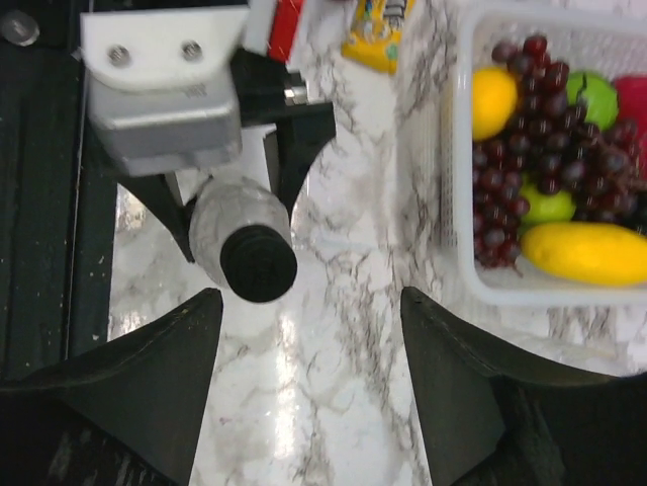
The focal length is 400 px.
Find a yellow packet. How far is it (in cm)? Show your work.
Location: (371, 45)
Opposite edges: (353, 23), (400, 36)
Size in pixels = √((400 - 353)² + (36 - 23)²) = 49 px
Physical size ≈ 5.0 cm
Depth = focal length × physical size / size in pixels = 400 × 5.0 / 49 = 40.8 cm
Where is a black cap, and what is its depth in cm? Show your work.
Location: (257, 258)
Opposite edges: (241, 228), (276, 297)
Size in pixels = √((276 - 241)² + (297 - 228)²) = 77 px
Physical size ≈ 3.2 cm
Depth = focal length × physical size / size in pixels = 400 × 3.2 / 77 = 16.6 cm
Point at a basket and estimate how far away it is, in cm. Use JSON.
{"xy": [608, 45], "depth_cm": 38.6}
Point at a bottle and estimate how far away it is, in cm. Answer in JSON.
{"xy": [239, 233], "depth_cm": 16.3}
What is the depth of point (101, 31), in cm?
11.5
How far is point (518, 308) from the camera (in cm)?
45.7
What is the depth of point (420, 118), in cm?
43.4
